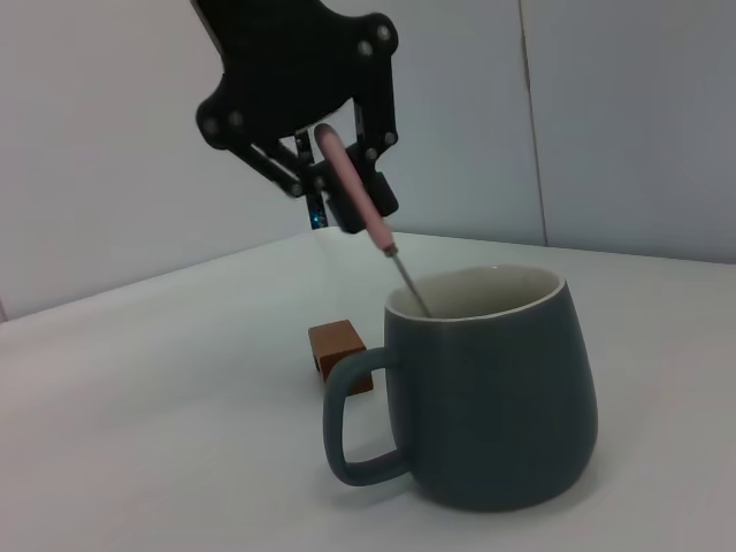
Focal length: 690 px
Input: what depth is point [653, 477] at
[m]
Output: 0.300 m.
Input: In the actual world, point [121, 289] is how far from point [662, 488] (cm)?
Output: 70.0 cm.
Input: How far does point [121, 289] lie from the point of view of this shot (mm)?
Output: 843 mm.
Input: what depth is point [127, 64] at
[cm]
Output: 82.1 cm.
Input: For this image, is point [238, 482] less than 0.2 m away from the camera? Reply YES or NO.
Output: NO.
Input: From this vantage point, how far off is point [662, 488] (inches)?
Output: 11.5 in.
